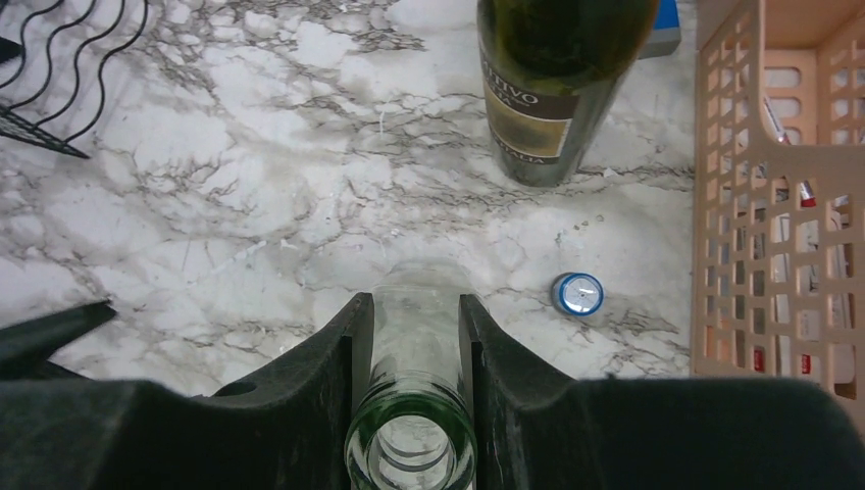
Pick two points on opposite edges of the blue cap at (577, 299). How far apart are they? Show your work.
Actual span ≈ 2.7 cm
Opposite edges: (577, 273), (577, 315)
Span in pixels = 315 - 273 = 42 px
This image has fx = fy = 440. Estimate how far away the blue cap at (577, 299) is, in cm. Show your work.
Depth = focal length · actual span / span in pixels = 440 · 2.7 / 42 = 28.3 cm
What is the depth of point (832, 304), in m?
0.194
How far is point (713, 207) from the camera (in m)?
0.307
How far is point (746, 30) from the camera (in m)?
0.275
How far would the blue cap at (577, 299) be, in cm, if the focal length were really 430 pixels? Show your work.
Depth = focal length · actual span / span in pixels = 430 · 2.7 / 42 = 27.6 cm
